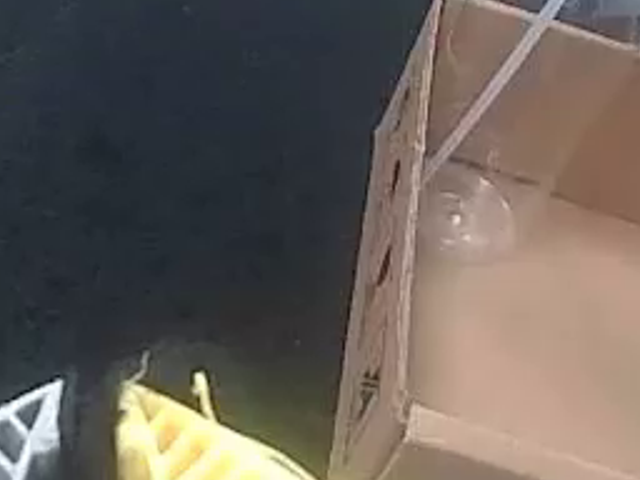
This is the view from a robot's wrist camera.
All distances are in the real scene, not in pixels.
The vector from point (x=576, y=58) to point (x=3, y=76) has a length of 6.1 in.
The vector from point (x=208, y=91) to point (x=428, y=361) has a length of 4.3 in.
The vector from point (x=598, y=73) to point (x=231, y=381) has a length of 4.7 in.
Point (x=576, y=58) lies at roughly 11.4 in from the camera.
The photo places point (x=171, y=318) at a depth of 10.8 in.
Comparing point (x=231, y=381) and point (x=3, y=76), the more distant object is point (x=3, y=76).
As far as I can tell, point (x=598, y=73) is 11.6 in from the camera.
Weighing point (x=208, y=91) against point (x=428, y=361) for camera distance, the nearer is point (x=428, y=361).
